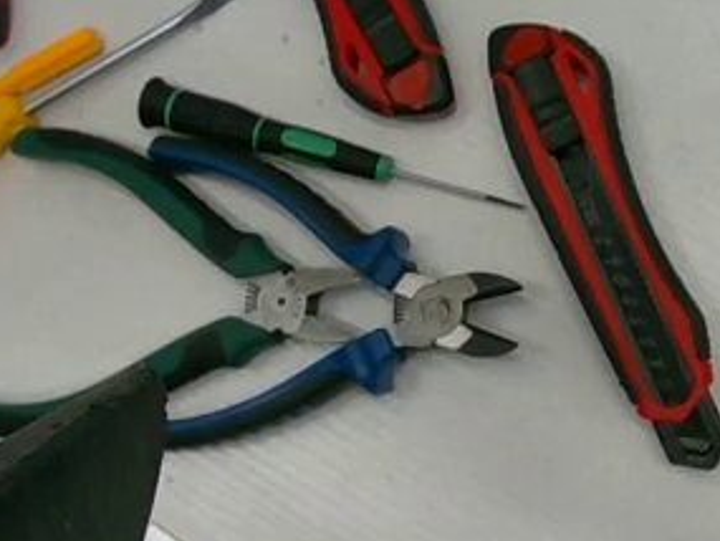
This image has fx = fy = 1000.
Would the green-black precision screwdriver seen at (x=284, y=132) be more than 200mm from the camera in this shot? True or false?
True
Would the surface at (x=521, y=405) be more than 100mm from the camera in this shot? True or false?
True
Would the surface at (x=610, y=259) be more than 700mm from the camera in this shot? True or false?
False
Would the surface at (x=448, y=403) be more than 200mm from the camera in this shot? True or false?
True
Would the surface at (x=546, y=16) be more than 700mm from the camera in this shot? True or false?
False
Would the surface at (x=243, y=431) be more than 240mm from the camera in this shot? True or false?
True
